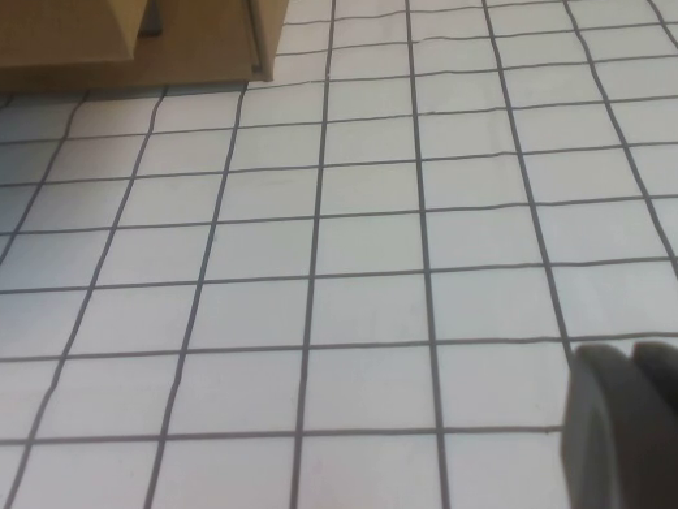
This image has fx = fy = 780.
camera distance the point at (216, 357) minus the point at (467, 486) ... 5.0 centimetres
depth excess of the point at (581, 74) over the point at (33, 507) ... 17.2 centimetres
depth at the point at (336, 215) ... 35.9 centimetres
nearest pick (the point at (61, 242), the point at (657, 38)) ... The point at (61, 242)
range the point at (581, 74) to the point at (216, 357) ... 25.9 centimetres
